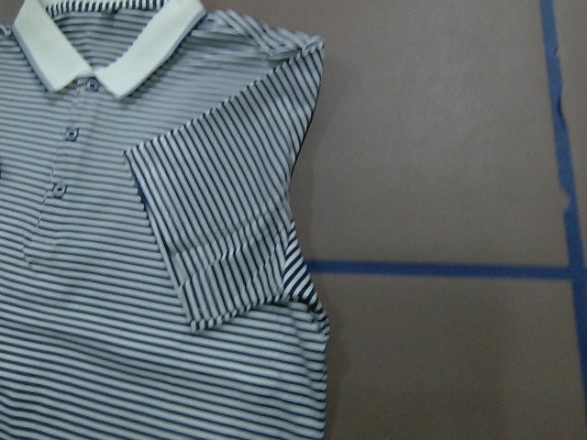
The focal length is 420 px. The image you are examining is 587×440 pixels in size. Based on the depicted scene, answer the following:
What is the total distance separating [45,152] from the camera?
1.222 ft

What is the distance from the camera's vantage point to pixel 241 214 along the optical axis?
32.1 centimetres

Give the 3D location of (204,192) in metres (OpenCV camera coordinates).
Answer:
(-0.070, -0.020, 0.330)

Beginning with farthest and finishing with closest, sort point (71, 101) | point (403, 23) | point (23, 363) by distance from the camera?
1. point (71, 101)
2. point (403, 23)
3. point (23, 363)

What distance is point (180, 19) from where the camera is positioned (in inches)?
14.70

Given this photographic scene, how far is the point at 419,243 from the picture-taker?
0.303 meters

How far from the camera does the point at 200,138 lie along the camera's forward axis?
34.4 centimetres

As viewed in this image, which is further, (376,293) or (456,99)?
(456,99)

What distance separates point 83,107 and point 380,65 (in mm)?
260

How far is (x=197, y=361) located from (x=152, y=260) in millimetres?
83

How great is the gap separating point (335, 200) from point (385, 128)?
6.9cm

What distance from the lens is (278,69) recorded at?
13.51 inches

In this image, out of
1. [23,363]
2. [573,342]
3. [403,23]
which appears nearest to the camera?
[573,342]

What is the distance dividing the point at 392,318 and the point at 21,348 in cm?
27.7

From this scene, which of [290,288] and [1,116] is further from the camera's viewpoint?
[1,116]

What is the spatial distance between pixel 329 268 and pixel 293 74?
15.8 centimetres

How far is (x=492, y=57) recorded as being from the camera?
331 millimetres

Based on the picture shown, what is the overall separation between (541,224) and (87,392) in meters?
0.343

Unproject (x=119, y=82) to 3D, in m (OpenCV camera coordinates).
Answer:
(-0.153, -0.119, 0.370)

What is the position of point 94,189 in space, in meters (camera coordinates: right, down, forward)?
(-0.166, -0.024, 0.352)

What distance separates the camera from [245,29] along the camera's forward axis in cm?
37.0

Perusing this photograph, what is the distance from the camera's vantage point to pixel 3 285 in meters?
0.337

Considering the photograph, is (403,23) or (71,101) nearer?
(403,23)
